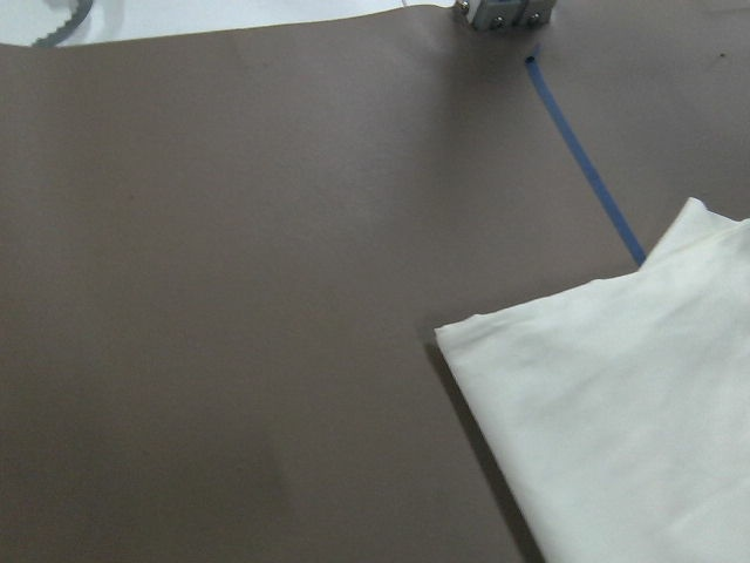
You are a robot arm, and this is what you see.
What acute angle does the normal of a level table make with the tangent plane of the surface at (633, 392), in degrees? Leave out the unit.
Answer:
86
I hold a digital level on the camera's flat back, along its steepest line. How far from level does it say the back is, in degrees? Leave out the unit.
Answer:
28
